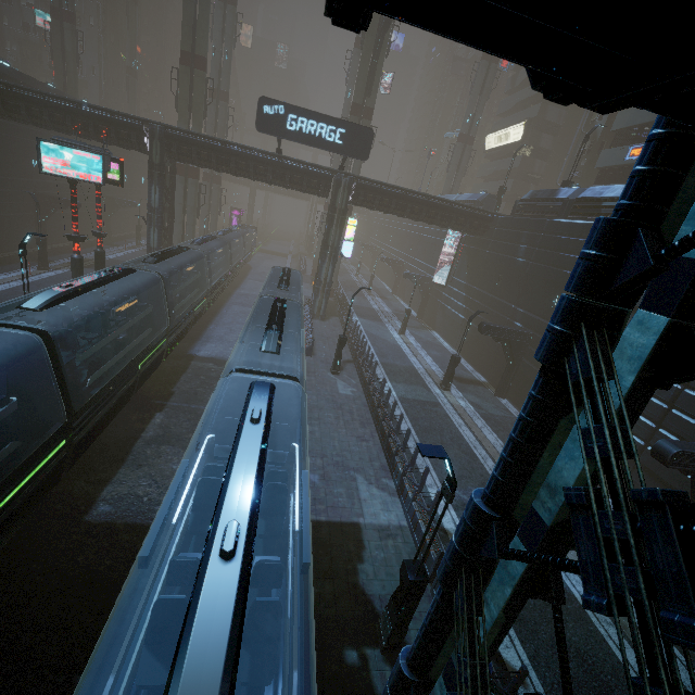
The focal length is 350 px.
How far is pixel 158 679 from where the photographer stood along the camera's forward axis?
420 centimetres

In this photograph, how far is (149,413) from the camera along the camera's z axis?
52.5ft

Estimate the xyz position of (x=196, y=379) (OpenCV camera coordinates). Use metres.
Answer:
(-8.54, 1.81, 19.59)

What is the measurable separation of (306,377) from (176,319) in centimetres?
783

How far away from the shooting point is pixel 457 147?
45.7m

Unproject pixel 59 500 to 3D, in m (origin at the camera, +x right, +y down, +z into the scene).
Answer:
(-9.22, 4.88, 11.12)

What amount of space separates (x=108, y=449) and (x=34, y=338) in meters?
6.39

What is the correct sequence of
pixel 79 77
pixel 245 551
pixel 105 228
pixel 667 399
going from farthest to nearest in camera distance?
pixel 79 77, pixel 105 228, pixel 667 399, pixel 245 551

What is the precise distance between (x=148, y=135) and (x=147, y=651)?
3001 centimetres

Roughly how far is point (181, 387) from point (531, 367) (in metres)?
20.9

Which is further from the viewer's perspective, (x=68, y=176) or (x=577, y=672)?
(x=68, y=176)

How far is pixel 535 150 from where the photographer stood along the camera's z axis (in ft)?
153

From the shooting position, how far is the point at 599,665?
29.8 ft

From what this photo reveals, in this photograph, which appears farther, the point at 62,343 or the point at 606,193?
the point at 606,193

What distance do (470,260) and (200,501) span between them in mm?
31471

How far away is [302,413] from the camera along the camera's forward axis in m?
16.9

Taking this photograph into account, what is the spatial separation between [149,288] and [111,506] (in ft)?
32.1

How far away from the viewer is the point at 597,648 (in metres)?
9.46

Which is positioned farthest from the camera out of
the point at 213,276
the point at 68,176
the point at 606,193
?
the point at 213,276

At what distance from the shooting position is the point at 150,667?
4.28 m

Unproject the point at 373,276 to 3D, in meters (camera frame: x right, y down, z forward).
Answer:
(3.54, -9.87, 48.22)

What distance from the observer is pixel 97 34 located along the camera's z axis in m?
51.6

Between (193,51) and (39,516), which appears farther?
(193,51)
